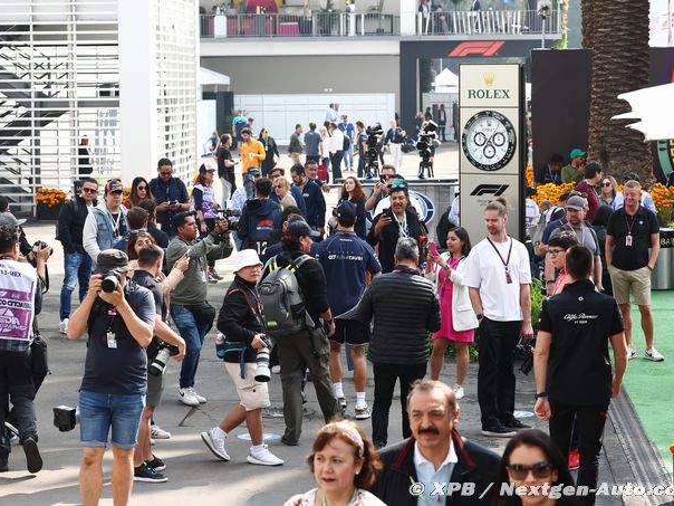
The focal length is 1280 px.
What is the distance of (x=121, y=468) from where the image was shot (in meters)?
7.96

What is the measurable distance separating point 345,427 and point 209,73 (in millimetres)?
52599

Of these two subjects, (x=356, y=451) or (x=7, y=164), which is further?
(x=7, y=164)

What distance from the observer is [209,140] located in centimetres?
5623

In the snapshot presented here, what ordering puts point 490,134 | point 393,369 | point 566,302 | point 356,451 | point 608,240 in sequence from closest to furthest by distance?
point 356,451 < point 566,302 < point 393,369 < point 608,240 < point 490,134

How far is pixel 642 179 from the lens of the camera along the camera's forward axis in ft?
68.8

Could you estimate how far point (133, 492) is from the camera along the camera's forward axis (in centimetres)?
892

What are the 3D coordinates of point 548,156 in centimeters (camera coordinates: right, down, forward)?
(423, -192, 2555)

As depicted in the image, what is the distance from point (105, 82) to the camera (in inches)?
1096

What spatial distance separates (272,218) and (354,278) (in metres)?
3.81

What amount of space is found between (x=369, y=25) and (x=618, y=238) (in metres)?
50.8

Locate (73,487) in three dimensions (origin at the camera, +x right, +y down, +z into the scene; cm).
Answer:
(-187, 166, 904)

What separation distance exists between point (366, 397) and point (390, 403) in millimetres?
2207

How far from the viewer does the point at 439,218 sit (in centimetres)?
1860

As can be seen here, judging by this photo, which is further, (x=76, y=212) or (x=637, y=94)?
(x=76, y=212)

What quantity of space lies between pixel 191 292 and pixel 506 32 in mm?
51618

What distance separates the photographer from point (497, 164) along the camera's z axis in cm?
1542

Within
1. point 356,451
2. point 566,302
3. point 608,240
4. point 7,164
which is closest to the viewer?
point 356,451

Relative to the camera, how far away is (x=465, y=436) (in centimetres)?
1041

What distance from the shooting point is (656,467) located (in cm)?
929

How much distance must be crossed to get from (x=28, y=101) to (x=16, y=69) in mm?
2386

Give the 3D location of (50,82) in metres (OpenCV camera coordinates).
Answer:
(-6.14, -3.66, 27.33)

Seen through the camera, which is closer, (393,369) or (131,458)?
(131,458)
